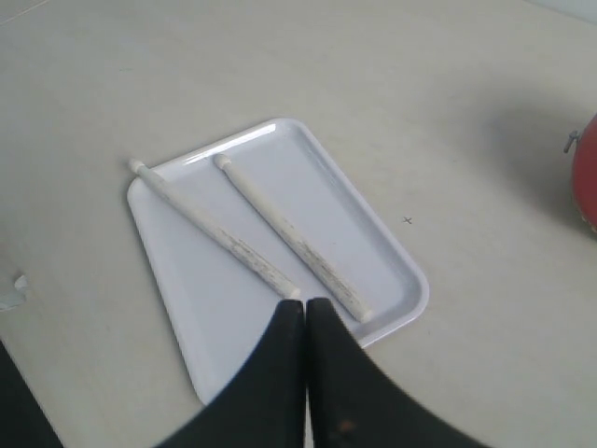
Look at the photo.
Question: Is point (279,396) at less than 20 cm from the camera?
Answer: Yes

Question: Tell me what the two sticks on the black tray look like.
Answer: The tray is white; the sticks are off-white.

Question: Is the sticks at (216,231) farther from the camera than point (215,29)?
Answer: No

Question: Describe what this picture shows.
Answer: Two off-white sticks lie on a white tray on a pale tabletop, with a dark gripper at the bottom and part of a red object at the right edge.

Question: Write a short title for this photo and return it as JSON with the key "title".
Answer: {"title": "Two Pale Sticks on a White Tray"}

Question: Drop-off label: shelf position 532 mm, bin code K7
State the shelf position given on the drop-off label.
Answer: 532 mm

